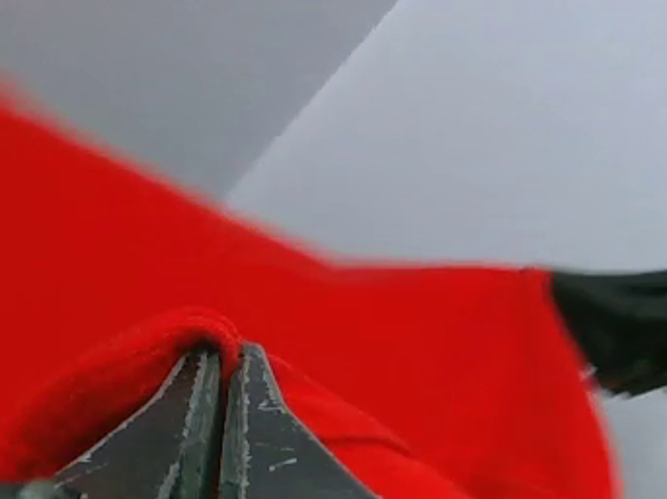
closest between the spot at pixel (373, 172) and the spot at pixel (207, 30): spot at pixel (207, 30)
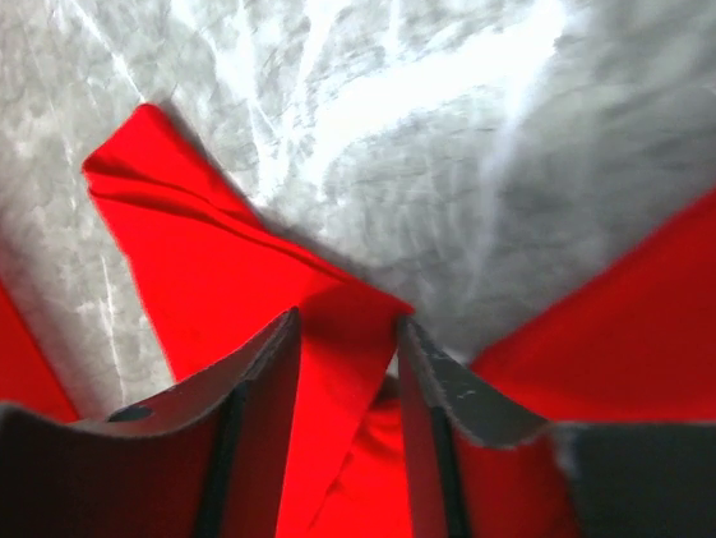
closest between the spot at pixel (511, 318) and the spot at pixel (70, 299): spot at pixel (511, 318)
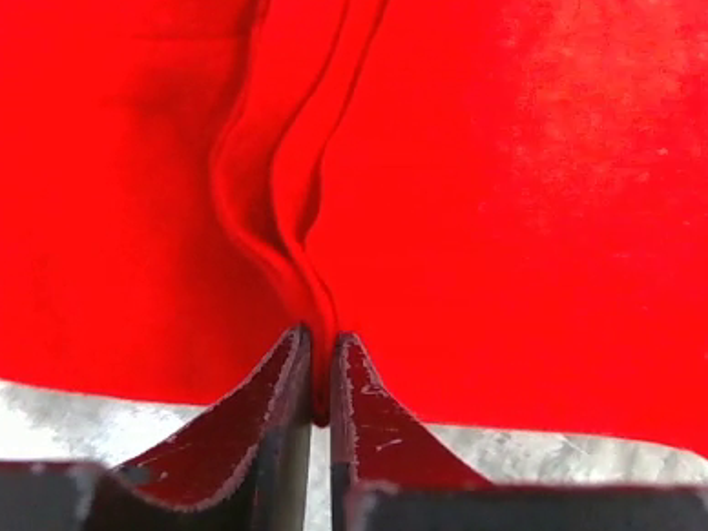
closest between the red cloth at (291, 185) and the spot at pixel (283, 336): spot at pixel (283, 336)
